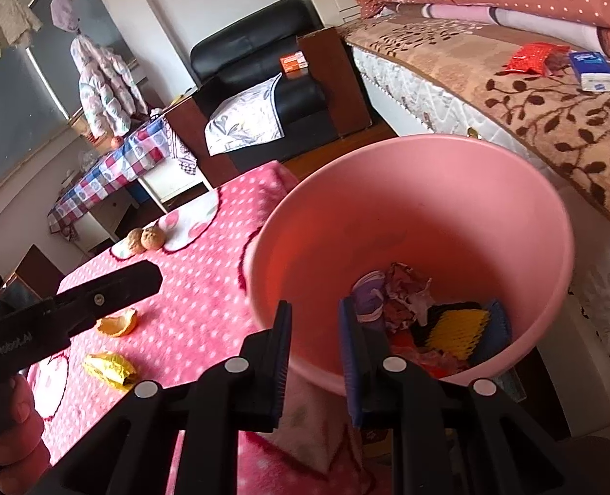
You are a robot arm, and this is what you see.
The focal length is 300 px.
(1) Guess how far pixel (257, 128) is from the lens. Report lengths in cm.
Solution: 127.6 cm
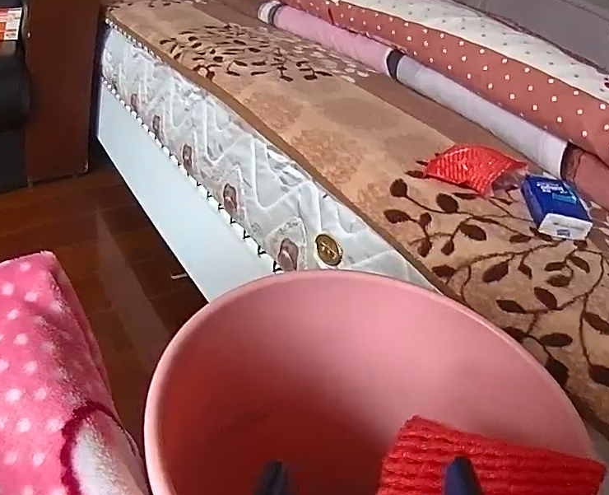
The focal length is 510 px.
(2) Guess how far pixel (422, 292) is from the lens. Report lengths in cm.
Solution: 30.0 cm
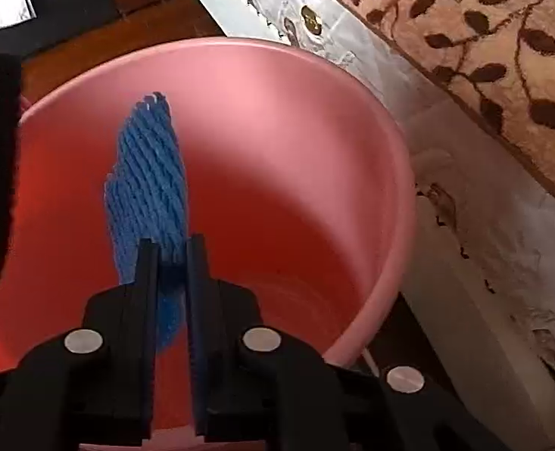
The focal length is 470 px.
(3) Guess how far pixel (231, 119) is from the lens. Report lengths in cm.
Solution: 28.4 cm
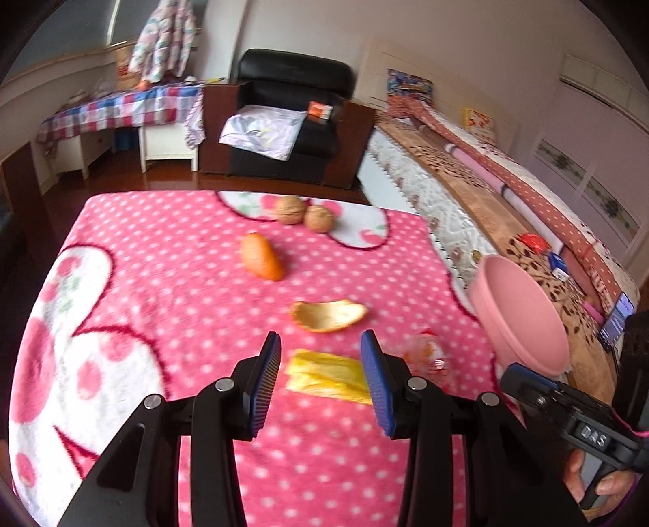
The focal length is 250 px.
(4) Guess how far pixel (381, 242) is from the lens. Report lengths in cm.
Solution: 32.3 cm
